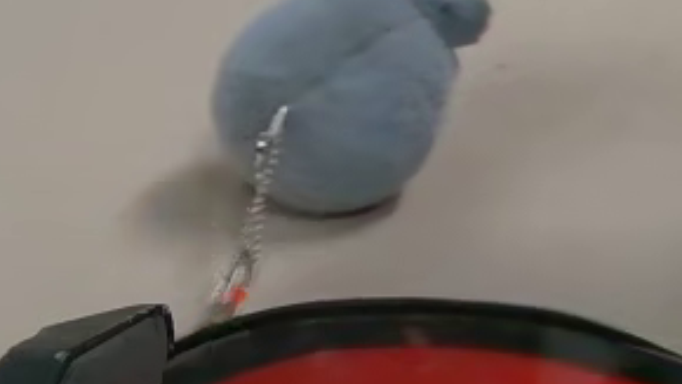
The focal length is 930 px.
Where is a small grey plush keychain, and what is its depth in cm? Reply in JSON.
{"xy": [335, 111], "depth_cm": 30.2}
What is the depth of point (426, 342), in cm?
25.1
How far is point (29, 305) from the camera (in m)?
0.302
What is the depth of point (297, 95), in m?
0.302
